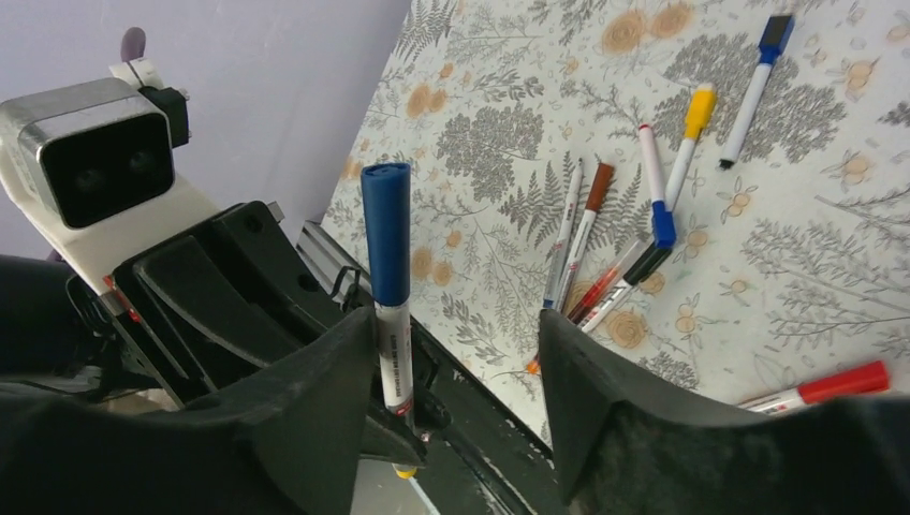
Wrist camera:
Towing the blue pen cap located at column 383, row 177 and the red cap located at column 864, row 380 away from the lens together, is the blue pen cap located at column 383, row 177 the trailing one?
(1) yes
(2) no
(1) yes
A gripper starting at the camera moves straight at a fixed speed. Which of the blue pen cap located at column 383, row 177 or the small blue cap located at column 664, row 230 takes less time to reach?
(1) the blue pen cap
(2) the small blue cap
(1) the blue pen cap
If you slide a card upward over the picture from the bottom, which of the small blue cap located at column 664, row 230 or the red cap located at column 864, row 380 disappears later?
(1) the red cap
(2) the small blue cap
(2) the small blue cap
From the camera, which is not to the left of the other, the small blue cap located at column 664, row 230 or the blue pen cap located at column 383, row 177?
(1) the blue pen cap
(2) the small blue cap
(2) the small blue cap
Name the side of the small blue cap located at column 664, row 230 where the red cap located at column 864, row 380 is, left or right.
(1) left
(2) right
(2) right
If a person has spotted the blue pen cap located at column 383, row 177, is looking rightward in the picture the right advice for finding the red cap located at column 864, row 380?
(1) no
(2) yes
(2) yes
